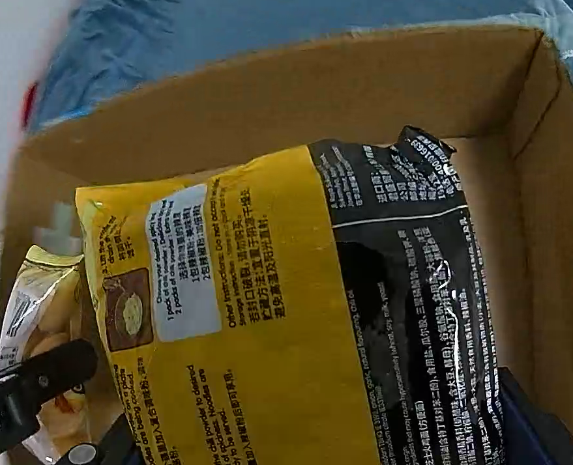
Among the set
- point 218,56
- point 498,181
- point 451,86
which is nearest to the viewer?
point 451,86

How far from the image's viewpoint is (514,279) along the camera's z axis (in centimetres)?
21.8

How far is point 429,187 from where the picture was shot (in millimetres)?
84

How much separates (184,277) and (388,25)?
766 mm

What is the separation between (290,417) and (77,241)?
270 mm

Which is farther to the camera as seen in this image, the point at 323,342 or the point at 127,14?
the point at 127,14

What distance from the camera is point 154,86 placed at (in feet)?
0.673

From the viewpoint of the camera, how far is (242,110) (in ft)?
0.750

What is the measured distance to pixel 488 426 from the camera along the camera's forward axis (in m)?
0.073

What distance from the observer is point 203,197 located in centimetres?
8.6

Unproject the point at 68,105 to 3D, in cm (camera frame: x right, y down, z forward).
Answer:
(-51.9, -30.0, 82.1)

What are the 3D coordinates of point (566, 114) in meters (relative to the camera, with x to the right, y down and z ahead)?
(0.125, -0.057, 0.146)

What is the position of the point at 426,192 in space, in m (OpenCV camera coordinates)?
(0.030, -0.009, 0.083)

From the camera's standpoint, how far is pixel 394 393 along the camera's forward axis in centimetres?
7.4

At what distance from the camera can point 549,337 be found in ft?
0.602

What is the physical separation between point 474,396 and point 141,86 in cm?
21.6

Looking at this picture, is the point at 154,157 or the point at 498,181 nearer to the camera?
the point at 498,181

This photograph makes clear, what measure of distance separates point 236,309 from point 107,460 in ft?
0.147

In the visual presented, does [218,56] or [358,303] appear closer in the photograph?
[358,303]

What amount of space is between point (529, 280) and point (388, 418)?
0.190 m

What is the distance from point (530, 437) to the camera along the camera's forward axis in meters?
0.066

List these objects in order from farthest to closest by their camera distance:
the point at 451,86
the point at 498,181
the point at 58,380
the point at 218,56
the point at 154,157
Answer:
the point at 218,56 > the point at 154,157 > the point at 498,181 > the point at 451,86 > the point at 58,380

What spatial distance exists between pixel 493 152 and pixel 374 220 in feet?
0.660
